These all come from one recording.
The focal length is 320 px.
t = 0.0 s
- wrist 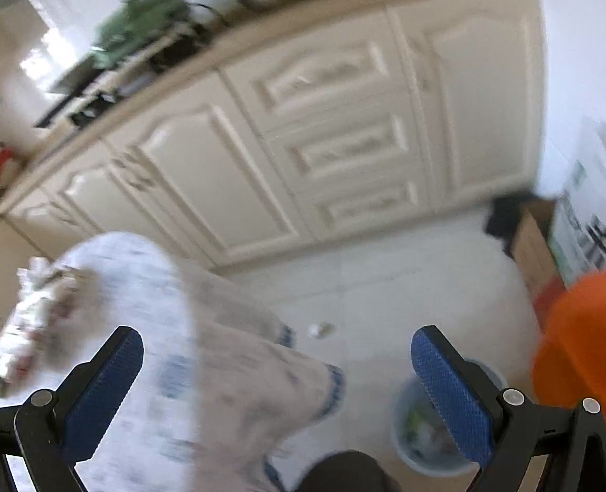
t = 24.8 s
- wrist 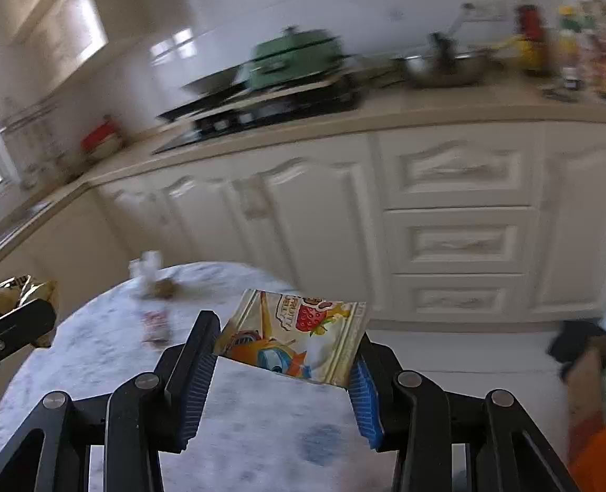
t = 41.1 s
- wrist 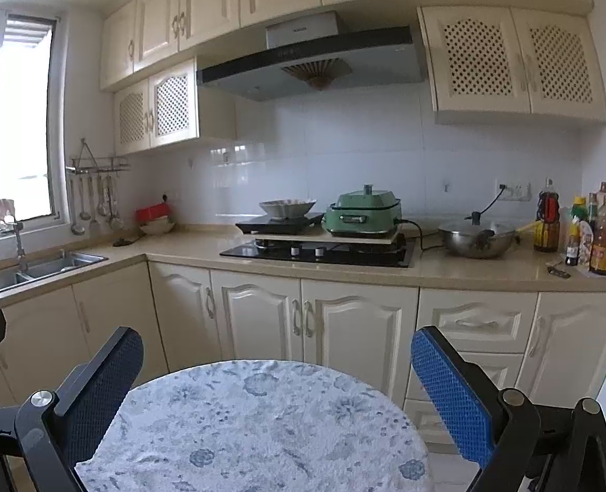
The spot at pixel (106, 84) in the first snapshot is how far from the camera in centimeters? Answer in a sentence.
The distance between the lens and the spot at pixel (106, 84) in the first snapshot is 74.2 centimetres.
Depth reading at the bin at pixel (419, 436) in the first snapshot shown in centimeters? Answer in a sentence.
The scene depth at the bin at pixel (419, 436) in the first snapshot shown is 66.4 centimetres.
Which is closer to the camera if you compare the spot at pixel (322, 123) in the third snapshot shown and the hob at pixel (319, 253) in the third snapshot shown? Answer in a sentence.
The spot at pixel (322, 123) in the third snapshot shown and the hob at pixel (319, 253) in the third snapshot shown differ in depth, and the closer of them is the hob at pixel (319, 253) in the third snapshot shown.
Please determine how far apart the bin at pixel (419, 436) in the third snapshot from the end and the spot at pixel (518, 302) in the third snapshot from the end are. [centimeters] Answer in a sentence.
The bin at pixel (419, 436) in the third snapshot from the end and the spot at pixel (518, 302) in the third snapshot from the end sit about 48.7 centimetres from each other.
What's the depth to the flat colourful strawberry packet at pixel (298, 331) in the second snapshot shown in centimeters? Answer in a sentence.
Looking through the camera, the flat colourful strawberry packet at pixel (298, 331) in the second snapshot shown is about 10.4 centimetres away.
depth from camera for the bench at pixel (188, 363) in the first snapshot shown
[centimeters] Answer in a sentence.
Relative to the camera, the bench at pixel (188, 363) in the first snapshot shown sits at a depth of 24.8 centimetres.
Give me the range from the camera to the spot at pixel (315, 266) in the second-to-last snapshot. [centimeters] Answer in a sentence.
The picture puts the spot at pixel (315, 266) in the second-to-last snapshot at a depth of 105.5 centimetres.
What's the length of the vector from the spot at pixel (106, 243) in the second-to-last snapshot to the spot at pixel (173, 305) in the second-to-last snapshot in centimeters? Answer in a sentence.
A string stretched from the spot at pixel (106, 243) in the second-to-last snapshot to the spot at pixel (173, 305) in the second-to-last snapshot would measure 111.0 centimetres.
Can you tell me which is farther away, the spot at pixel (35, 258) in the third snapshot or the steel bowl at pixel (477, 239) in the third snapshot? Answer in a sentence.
Of the spot at pixel (35, 258) in the third snapshot and the steel bowl at pixel (477, 239) in the third snapshot, the one with the larger depth is the spot at pixel (35, 258) in the third snapshot.
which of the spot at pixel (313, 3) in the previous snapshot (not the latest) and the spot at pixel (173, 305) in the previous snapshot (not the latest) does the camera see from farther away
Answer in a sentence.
Given the spot at pixel (313, 3) in the previous snapshot (not the latest) and the spot at pixel (173, 305) in the previous snapshot (not the latest), the farther one from the lens is the spot at pixel (313, 3) in the previous snapshot (not the latest).
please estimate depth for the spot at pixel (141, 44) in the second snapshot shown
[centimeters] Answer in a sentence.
From the lens, the spot at pixel (141, 44) in the second snapshot shown is about 130.1 centimetres away.
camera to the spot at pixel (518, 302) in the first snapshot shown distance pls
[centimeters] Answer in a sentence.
From the lens, the spot at pixel (518, 302) in the first snapshot shown is about 81.5 centimetres away.
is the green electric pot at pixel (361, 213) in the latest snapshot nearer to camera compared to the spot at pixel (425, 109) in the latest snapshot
yes
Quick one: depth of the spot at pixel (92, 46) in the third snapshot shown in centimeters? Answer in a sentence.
Along the camera's viewing axis, the spot at pixel (92, 46) in the third snapshot shown is 146.7 centimetres out.
